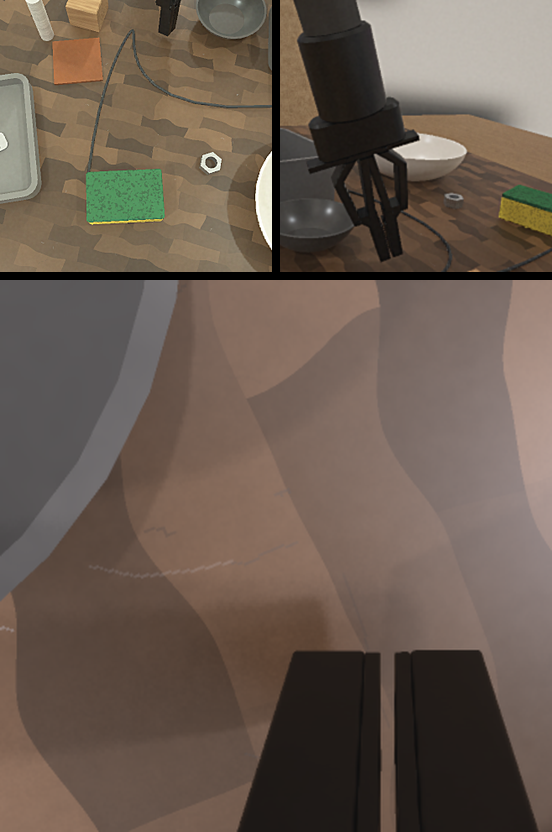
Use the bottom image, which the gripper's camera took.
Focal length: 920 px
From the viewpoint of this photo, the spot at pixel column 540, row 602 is 138 mm away.
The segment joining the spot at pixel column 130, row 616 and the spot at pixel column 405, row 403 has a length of 47 mm.
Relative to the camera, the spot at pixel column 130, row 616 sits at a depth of 125 mm.
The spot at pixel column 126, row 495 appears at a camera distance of 122 mm.
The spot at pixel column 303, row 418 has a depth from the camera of 125 mm.
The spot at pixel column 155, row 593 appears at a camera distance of 125 mm.
